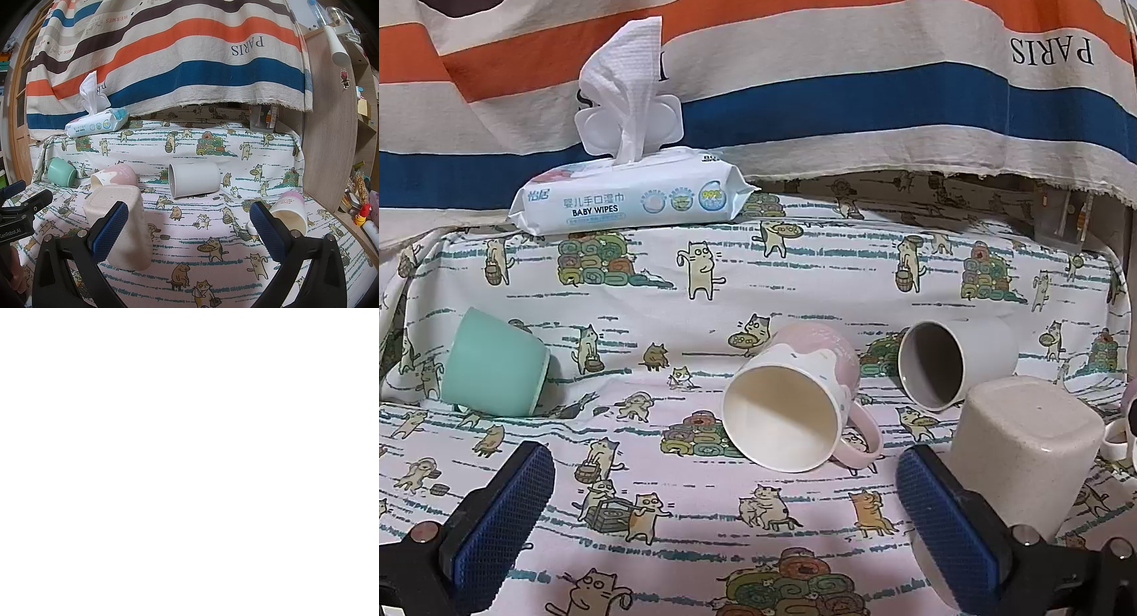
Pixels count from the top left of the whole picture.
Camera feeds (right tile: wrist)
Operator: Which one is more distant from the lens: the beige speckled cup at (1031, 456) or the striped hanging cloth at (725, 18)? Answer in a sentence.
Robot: I think the striped hanging cloth.
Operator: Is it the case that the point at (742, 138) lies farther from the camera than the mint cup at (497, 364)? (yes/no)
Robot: Yes
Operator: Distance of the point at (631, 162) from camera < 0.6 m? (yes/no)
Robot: Yes
